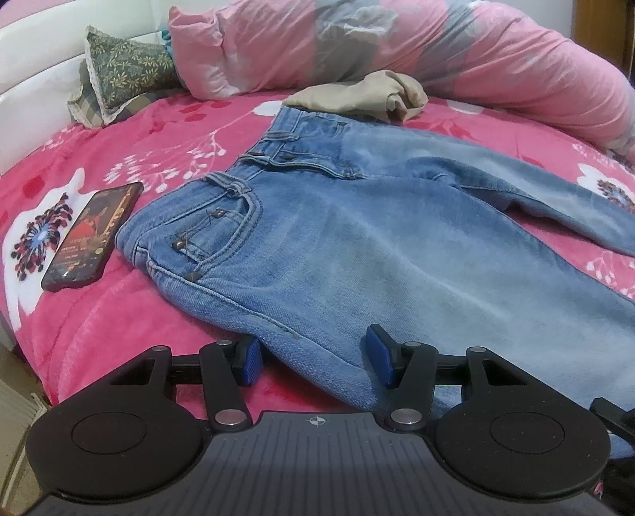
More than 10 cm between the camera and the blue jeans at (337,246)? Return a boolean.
True
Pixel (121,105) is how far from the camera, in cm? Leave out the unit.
47.5
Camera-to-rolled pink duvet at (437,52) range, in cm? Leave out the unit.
46.0
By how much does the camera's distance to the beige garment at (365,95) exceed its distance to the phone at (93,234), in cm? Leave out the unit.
16.4
